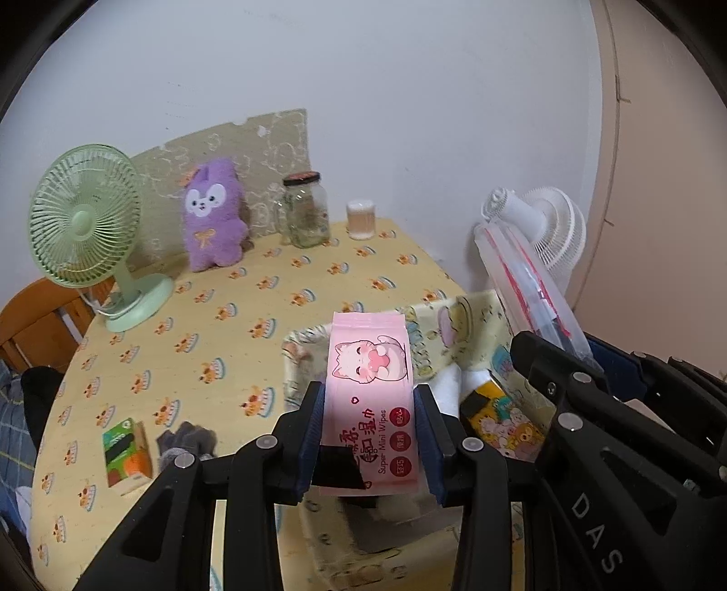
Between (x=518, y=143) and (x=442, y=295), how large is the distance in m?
0.624

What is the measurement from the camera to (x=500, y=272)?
5.12 inches

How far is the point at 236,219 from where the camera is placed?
474 millimetres

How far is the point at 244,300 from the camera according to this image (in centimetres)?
39.3

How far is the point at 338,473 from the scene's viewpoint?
95 mm

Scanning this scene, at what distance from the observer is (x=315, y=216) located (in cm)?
48.9

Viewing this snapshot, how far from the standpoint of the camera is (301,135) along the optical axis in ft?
1.581

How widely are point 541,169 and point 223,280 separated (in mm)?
939

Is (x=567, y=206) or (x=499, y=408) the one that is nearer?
(x=499, y=408)

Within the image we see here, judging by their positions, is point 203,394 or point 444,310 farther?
point 203,394

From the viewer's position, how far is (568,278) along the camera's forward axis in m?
0.985

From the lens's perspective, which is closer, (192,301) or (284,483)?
(284,483)

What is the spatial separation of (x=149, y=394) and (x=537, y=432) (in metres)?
0.407

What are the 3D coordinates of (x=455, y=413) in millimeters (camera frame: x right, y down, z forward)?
(64, 69, 187)

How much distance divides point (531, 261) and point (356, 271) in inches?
13.25

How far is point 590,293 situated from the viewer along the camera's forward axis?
88.6 centimetres

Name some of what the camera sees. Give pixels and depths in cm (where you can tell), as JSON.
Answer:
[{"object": "small yellow printed pack", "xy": [500, 409], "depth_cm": 19.7}, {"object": "fabric bin", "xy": [477, 318], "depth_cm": 21.7}, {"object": "table", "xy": [255, 291], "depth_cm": 41.1}, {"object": "green tissue pack", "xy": [125, 450]}, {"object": "purple plush", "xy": [211, 214], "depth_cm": 43.4}, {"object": "pink wipes pack", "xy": [373, 391], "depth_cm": 11.6}]

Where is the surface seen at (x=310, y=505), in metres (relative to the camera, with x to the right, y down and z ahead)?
(-0.024, 0.080, 0.099)
